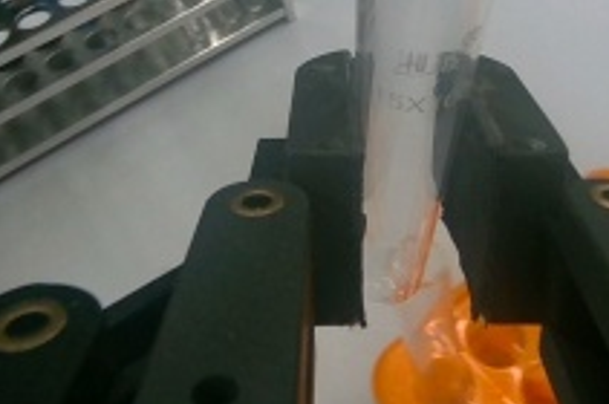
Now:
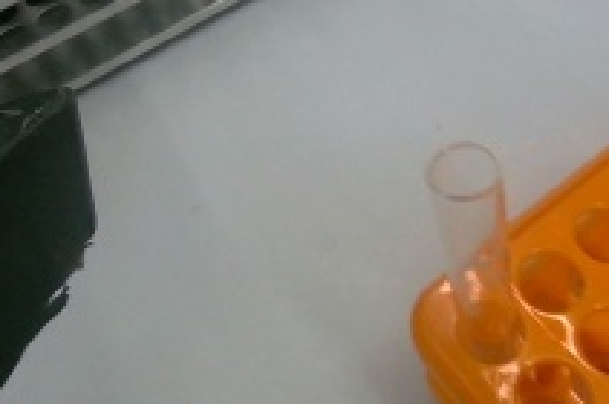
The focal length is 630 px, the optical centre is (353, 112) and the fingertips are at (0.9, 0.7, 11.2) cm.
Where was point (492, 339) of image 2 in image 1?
[445, 393]
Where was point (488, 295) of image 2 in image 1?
[440, 354]
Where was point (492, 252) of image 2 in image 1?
[441, 324]
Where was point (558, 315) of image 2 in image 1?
[503, 369]
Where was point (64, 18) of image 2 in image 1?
[32, 84]
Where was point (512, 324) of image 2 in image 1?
[462, 379]
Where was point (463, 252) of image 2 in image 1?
[416, 326]
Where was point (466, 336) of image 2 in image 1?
[421, 393]
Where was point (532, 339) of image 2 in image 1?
[481, 391]
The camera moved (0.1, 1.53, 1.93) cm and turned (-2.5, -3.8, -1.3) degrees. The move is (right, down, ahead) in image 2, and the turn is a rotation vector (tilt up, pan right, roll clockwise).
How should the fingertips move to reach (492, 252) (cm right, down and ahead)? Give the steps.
Match in image 1: (441, 324)
Lens distortion: small
With the camera's turn undone = (441, 324) rotated by (2.5, 3.8, 1.3) degrees = (478, 298)
Disparity in y = 298 - 252 = 46 px
Pixels from centre = 298 - 112 = 186 px
Depth = (focal length * move down - pixels from centre * move ahead) / disparity = (630 * 1.53 - 186 * 1.93) / 46 = (963.9 - 358.98) / 46 = 604.92 / 46 = 13.2 cm
Right of the camera = (x - centre x) * depth / focal length = (492 - 353) * 13.2 / 630 = 2.9 cm
Down from the camera = (y - centre y) * depth / focal length = (252 - 112) * 13.2 / 630 = 2.9 cm
Offset = (right, down, depth) - fingertips = (2.9, 2.9, 13.2) - (0.9, 0.7, 11.2) = (2.0, 2.2, 2.0) cm
Between the fingers? no
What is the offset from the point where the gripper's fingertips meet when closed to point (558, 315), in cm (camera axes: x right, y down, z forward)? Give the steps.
Match in image 1: (503, 369)
Lens distortion: small
With the camera's turn undone = (503, 369) rotated by (2.5, 3.8, 1.3) degrees = (539, 345)
Disparity in y = 345 - 315 = 30 px
Pixels from centre = 345 - 112 = 233 px
Depth = (focal length * move down - pixels from centre * move ahead) / disparity = (630 * 1.53 - 233 * 1.93) / 30 = (963.9 - 449.69) / 30 = 514.21 / 30 = 17.1 cm
Right of the camera = (x - centre x) * depth / focal length = (558 - 353) * 17.1 / 630 = 5.6 cm
Down from the camera = (y - centre y) * depth / focal length = (315 - 112) * 17.1 / 630 = 5.5 cm
Offset = (right, down, depth) - fingertips = (5.6, 5.5, 17.1) - (0.9, 0.7, 11.2) = (4.7, 4.8, 5.9) cm
Between the fingers? no
